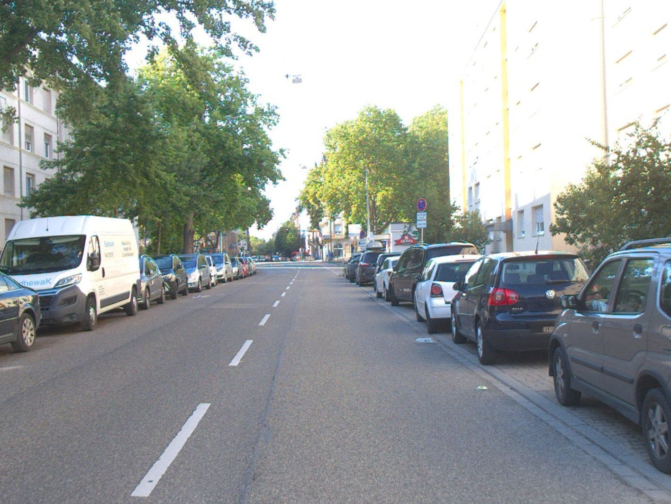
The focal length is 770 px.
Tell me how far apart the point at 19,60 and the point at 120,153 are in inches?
585

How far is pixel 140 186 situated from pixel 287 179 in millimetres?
23272

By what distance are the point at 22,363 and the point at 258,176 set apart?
4943cm

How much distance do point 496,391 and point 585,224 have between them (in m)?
22.8

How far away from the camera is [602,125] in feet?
112

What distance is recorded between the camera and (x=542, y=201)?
35730 millimetres

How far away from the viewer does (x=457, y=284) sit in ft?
41.5

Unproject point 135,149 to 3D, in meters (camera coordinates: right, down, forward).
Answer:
(-9.64, -4.73, 36.77)

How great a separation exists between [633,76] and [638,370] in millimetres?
27281

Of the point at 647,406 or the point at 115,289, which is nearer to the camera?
the point at 647,406

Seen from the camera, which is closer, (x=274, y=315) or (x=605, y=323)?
(x=605, y=323)

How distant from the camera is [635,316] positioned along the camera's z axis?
19.7ft

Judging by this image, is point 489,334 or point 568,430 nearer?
point 568,430

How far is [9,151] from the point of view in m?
46.1

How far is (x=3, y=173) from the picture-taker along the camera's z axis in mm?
45107

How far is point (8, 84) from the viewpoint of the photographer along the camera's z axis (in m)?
24.6

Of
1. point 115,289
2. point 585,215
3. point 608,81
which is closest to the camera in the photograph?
point 115,289

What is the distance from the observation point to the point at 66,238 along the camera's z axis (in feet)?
54.4

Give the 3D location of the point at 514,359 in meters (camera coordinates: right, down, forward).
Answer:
(2.51, 1.44, 10.73)

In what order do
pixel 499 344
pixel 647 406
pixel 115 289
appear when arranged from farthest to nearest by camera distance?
pixel 115 289 → pixel 499 344 → pixel 647 406

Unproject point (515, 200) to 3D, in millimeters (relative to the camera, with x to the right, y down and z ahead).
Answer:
(9789, -2666, 41848)

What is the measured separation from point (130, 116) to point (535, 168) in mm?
19770

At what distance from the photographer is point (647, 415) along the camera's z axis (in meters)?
5.76
